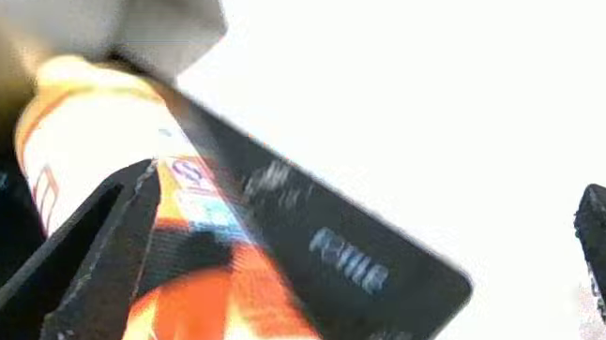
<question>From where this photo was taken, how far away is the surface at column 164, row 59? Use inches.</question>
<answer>12.6 in</answer>
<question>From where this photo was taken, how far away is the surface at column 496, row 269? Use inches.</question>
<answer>8.2 in</answer>
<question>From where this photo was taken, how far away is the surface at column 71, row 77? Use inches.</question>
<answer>10.2 in</answer>
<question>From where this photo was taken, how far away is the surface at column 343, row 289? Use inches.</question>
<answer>8.2 in</answer>
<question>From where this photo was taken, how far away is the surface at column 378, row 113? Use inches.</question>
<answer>10.7 in</answer>
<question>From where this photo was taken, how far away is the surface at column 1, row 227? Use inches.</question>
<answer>9.5 in</answer>
